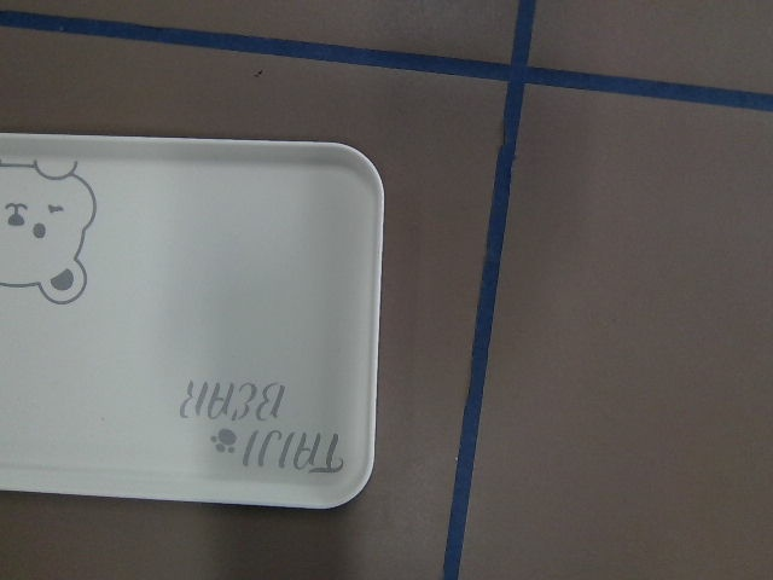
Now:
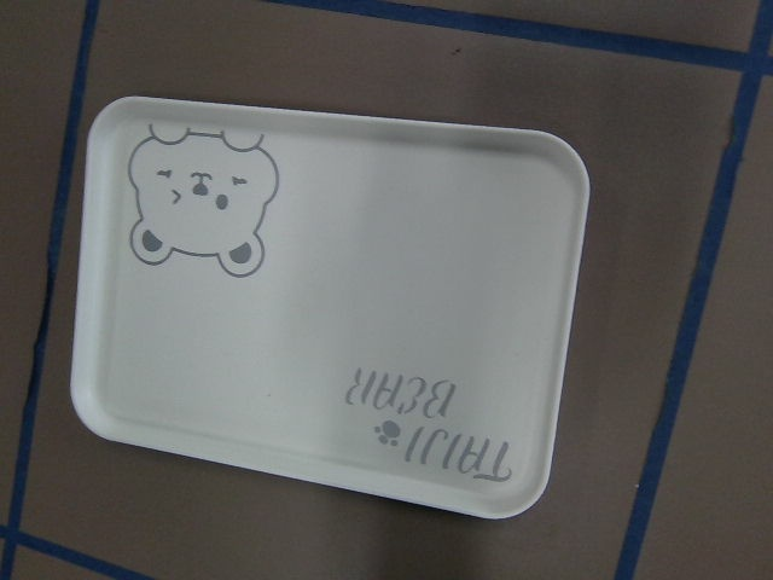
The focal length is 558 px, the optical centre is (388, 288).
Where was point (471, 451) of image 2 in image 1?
[305, 447]
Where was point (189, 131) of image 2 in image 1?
[1, 162]
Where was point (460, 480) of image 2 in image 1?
[297, 476]
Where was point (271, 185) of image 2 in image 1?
[88, 210]
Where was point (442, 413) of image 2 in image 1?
[274, 415]
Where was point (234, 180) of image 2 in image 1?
[51, 208]
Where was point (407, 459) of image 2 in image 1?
[245, 464]
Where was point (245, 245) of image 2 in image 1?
[67, 272]
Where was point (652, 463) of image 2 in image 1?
[468, 436]
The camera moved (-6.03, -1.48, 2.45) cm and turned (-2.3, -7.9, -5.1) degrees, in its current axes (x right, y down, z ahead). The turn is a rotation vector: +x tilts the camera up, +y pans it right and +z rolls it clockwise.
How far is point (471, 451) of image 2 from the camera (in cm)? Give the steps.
Match in image 1: (305, 447)
Lens distortion: small
With the camera's turn undone = (305, 447) rotated by (2.3, 7.9, 5.1) degrees = (370, 417)
Disparity in x = 370 − 471 = -101 px
Pixels from centre = 370 − 388 = -18 px
Depth = (focal length × move right − pixels from centre × move ahead) / disparity = (558 × (-6.03) − (-18) × 2.45) / (-101) = (-3364.74 − (-44.1)) / (-101) = -3320.64 / (-101) = 32.9 cm
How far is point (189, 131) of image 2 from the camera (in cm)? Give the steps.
Match in image 1: (1, 162)
Lens distortion: small
With the camera's turn undone = (1, 162) rotated by (2.3, 7.9, 5.1) degrees = (115, 121)
Disparity in x = 115 − 189 = -74 px
Pixels from centre = 115 − 388 = -273 px
Depth = (focal length × move right − pixels from centre × move ahead) / disparity = (558 × (-6.03) − (-273) × 2.45) / (-74) = (-3364.74 − (-668.85)) / (-74) = -2695.89 / (-74) = 36.4 cm
